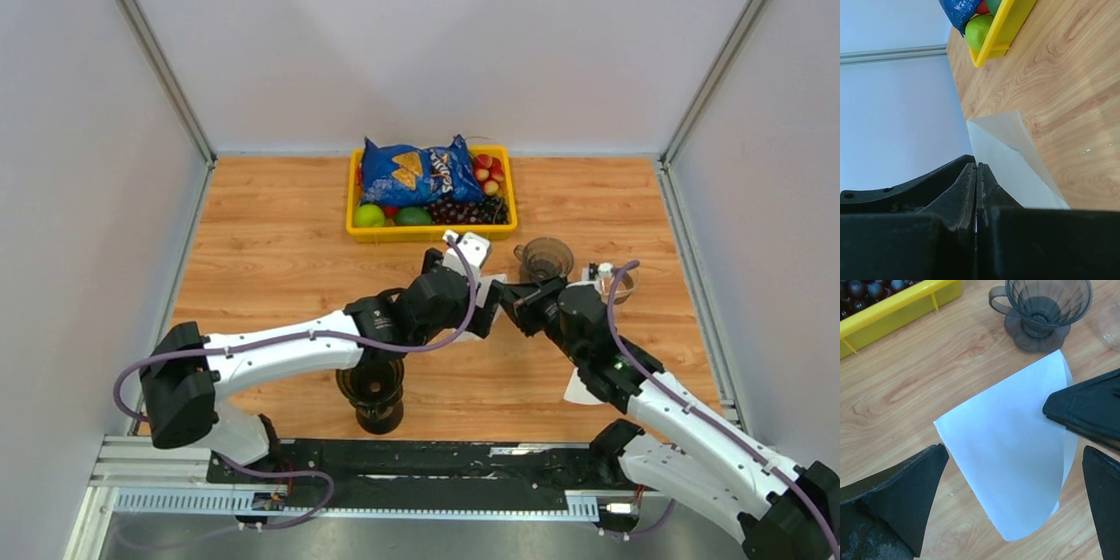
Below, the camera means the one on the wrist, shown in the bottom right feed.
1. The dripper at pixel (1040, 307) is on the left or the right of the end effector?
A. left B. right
B.
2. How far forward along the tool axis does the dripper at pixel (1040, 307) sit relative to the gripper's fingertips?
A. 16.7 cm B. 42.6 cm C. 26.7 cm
C.
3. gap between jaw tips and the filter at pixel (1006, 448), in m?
0.005 m
